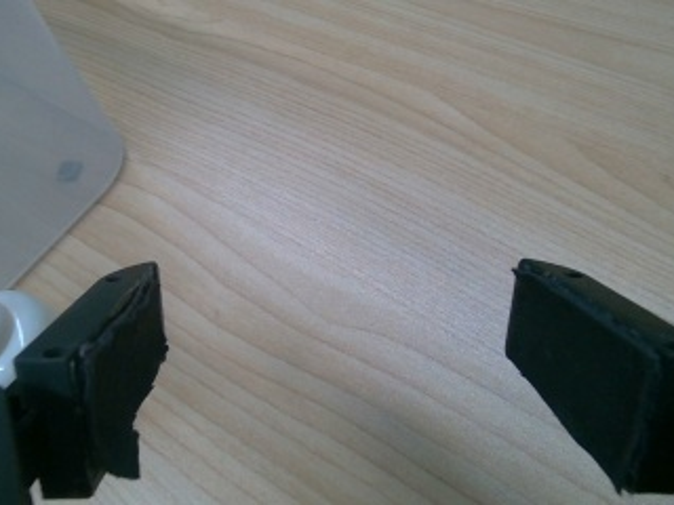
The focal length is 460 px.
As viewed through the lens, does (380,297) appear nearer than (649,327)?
No

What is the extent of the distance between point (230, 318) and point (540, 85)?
0.538ft

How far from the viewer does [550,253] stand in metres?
0.168

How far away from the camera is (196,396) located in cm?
15.0

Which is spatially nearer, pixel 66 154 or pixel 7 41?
pixel 7 41

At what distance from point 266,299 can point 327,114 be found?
0.302ft

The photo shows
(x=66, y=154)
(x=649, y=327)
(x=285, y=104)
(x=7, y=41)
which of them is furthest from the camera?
(x=285, y=104)

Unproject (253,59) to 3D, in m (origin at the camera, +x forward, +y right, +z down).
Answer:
(0.228, -0.042, -0.097)

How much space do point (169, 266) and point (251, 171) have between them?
53 mm

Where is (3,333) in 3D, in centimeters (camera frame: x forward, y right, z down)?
(10.3, -8.0, 2.0)

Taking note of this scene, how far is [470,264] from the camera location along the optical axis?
16.7 centimetres

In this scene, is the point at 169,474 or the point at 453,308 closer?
the point at 169,474

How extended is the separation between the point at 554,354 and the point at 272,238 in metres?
0.114

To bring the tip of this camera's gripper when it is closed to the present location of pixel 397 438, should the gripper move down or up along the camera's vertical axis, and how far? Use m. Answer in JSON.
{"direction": "down", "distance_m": 0.050}

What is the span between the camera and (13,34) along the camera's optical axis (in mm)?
135

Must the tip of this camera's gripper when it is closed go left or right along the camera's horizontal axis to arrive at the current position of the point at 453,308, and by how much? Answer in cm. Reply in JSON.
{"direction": "right", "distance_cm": 4.1}

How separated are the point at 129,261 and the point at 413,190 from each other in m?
0.117

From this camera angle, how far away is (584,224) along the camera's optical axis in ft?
0.565

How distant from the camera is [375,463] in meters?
0.138

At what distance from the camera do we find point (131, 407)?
7.5cm

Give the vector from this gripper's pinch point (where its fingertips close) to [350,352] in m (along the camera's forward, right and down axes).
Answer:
(0.042, 0.006, 0.027)

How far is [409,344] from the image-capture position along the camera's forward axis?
15.5 cm

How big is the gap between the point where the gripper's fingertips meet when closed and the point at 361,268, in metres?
0.057

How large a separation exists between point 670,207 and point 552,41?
0.094 m

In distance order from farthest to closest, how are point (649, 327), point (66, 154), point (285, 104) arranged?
point (285, 104) → point (66, 154) → point (649, 327)

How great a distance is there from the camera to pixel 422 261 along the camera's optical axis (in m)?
0.168

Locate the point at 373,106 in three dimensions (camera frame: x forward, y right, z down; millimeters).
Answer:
(207, 16, -65)
